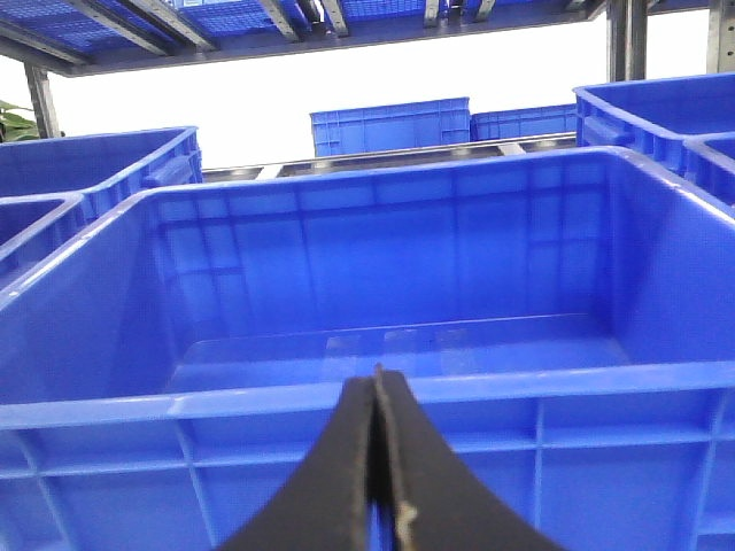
| which nearer pixel (733, 67) or pixel (117, 54) | pixel (733, 67) |
| d_depth(pixel (40, 254), pixel (70, 494)) (metres) | 0.200 |
| more remote of pixel (420, 281) and pixel (160, 35) | pixel (160, 35) |
| pixel (70, 494) distance from pixel (601, 92) (metres) | 0.779 |
| camera depth of pixel (601, 92) (metres) | 0.783 |
